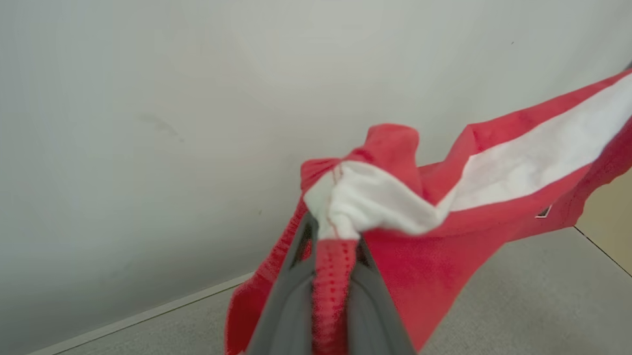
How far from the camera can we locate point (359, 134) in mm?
398

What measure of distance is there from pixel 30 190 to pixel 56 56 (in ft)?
0.380

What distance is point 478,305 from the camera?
1.187ft

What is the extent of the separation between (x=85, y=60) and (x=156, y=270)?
0.269 m

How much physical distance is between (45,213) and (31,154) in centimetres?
6.4

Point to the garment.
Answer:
[489,231]

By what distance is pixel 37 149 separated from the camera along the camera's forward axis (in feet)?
0.737

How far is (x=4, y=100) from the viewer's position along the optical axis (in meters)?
0.194

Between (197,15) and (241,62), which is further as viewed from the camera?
(241,62)

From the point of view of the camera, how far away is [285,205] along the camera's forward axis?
43.1cm

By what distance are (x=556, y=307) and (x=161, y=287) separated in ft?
1.659

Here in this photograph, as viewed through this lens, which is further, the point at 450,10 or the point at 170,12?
the point at 450,10

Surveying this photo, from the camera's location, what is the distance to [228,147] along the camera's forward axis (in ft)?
1.018

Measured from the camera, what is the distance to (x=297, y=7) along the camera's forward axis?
9.58 inches

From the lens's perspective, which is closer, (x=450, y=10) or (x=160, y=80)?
(x=160, y=80)

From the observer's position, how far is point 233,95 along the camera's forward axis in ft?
0.891

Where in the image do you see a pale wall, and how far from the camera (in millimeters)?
(165, 77), 234 millimeters

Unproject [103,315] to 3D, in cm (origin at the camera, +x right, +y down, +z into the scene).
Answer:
(-26.7, 17.4, 40.0)

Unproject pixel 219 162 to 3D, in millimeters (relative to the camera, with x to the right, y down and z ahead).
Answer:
(-96, -14, 319)
